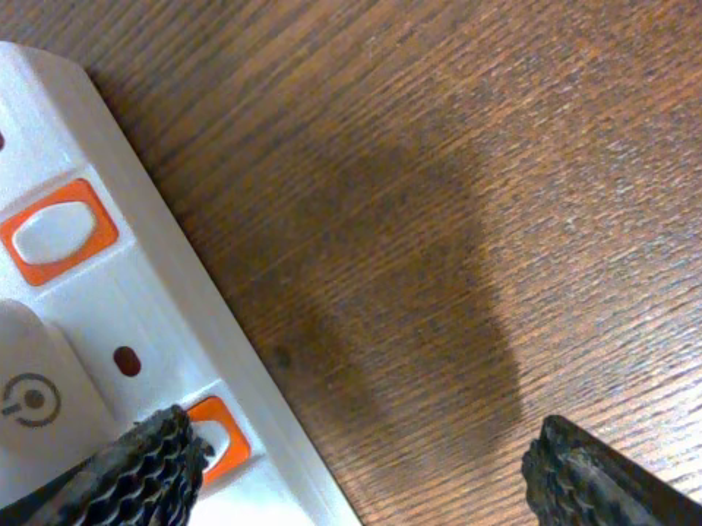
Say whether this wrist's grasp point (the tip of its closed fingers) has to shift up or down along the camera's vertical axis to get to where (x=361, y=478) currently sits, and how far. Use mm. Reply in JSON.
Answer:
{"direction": "down", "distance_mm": 19}

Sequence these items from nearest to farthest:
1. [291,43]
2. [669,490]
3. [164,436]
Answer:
[669,490], [164,436], [291,43]

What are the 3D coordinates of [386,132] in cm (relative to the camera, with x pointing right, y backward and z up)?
(0.8, -10.5, 2.9)

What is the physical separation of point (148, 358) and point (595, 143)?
0.334 ft

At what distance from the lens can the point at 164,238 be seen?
10.6 centimetres

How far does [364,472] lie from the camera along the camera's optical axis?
0.386 feet

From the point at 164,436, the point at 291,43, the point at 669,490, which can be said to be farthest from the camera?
the point at 291,43

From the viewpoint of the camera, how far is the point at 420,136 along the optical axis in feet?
0.338

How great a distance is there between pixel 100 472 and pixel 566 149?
3.90 inches

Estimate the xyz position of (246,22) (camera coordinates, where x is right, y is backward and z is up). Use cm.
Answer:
(-2.4, -11.0, 5.6)

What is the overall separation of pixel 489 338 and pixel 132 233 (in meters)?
0.080

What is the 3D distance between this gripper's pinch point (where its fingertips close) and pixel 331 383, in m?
0.023

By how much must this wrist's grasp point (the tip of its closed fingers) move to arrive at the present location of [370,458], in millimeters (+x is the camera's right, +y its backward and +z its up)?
(2, -22, -13)

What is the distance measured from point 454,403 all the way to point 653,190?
62 mm

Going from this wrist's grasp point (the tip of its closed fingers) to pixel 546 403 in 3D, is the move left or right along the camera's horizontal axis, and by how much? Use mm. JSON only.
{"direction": "right", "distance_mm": 40}

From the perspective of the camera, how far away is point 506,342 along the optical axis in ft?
0.340

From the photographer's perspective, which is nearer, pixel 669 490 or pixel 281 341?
pixel 669 490

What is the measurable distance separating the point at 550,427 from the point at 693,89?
70mm

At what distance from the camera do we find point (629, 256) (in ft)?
0.311

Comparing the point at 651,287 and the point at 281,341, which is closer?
the point at 651,287

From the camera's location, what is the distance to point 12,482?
0.073 meters

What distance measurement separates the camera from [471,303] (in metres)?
0.105

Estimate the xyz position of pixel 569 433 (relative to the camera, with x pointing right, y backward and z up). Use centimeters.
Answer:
(3.8, -8.1, -3.0)

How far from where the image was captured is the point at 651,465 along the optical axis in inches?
3.90

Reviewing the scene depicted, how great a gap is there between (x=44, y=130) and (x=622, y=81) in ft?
0.386

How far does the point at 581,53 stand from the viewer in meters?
0.092

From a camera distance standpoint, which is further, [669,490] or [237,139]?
[237,139]
